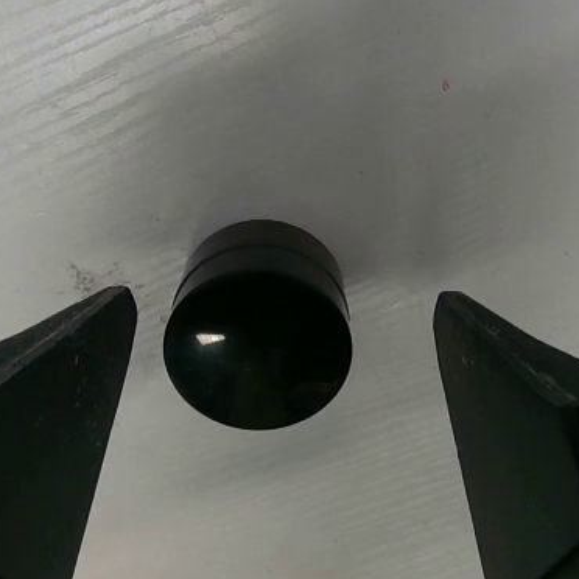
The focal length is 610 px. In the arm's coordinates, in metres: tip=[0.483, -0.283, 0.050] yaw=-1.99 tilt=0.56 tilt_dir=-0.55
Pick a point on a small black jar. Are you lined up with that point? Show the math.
Small black jar: pixel (259, 344)
Spot straight below the gripper: (284, 300)
Gap right in the image ≈ -0.006 m
Gap up in the image ≈ -0.005 m
Image right, in the arm's axes = (cos(yaw), sin(yaw)) = (cos(-1.99), sin(-1.99)) = (-0.407, -0.913)
Image up, in the arm's axes = (-sin(yaw), cos(yaw)) = (0.913, -0.407)
Move = gap right × image right + gap up × image up = -0.006 × (-0.407, -0.913) + (-0.005) × (0.913, -0.407) = (-0.002, 0.008) m
Target = tip + move = (0.483, -0.283) + (-0.002, 0.008) = (0.481, -0.275) m
Length of the move = √((-0.002)² + 0.008²) = 0.008 m
Lined up (within 0.02 m)? 0.008 < 0.02, so yes
